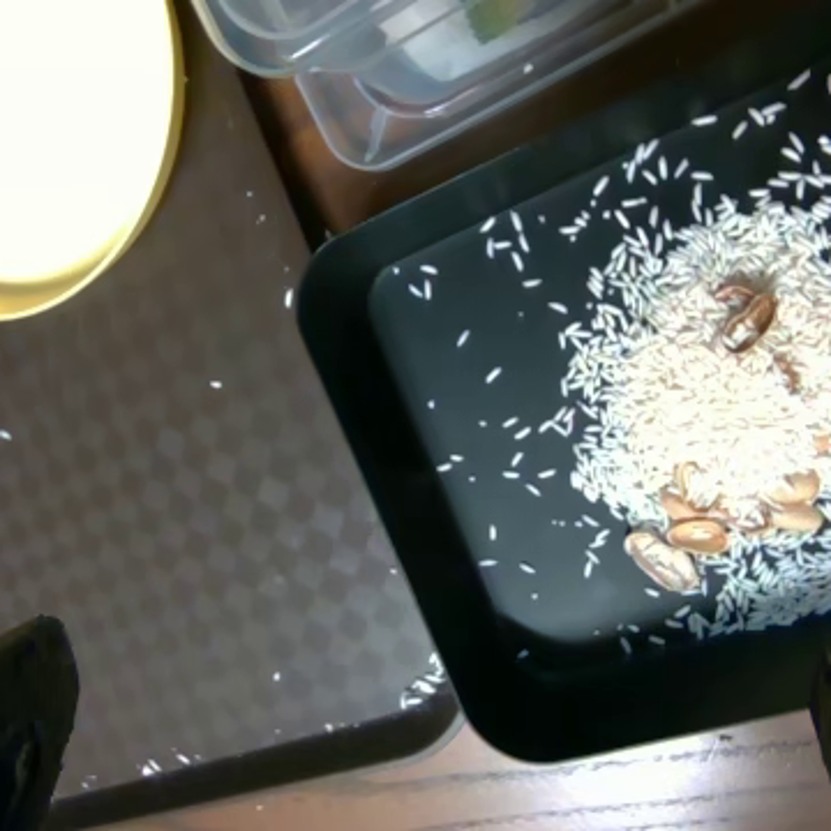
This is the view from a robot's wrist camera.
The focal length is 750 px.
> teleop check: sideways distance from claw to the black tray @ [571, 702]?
My estimate is 5 centimeters right.
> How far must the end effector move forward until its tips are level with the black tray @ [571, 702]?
13 centimeters along the approach axis.
